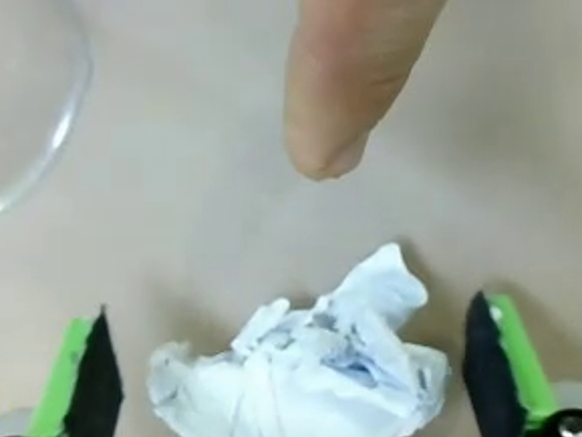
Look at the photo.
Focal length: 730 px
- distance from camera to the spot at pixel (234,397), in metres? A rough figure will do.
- Close to 0.15 m.
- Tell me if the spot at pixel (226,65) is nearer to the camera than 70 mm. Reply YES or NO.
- NO
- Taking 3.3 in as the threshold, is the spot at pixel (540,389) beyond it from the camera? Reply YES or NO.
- YES
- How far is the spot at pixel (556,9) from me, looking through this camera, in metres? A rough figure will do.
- About 0.15 m.
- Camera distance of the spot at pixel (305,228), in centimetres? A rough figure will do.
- Depth: 17 cm.
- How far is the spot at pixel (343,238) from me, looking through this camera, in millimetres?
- Its depth is about 165 mm.
